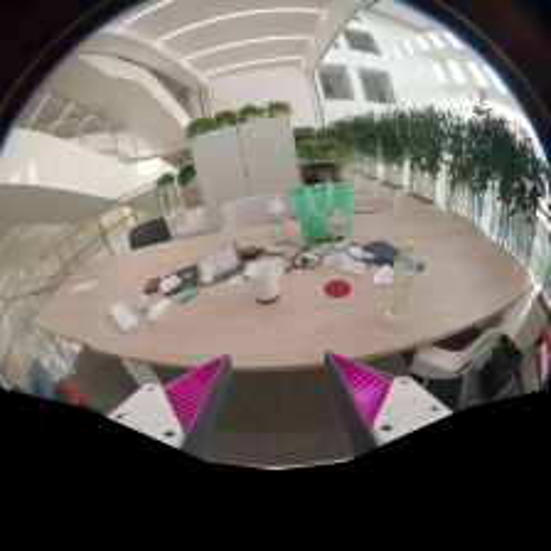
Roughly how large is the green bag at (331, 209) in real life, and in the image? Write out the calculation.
True size ≈ 23.8 cm
Edge pixels: (298, 214), (350, 207)
Size in the image = √((350 - 298)² + (214 - 207)²) = 52 px
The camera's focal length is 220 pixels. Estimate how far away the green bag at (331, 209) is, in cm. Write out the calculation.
Depth = focal length · true size / size in the image = 220 · 23.8 / 52 = 100.7 cm
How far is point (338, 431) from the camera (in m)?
0.830
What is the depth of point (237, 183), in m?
3.044
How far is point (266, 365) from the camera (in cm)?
48.4
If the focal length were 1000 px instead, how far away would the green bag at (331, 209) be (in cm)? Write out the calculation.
Depth = focal length · true size / size in the image = 1000 · 23.8 / 52 = 457.7 cm
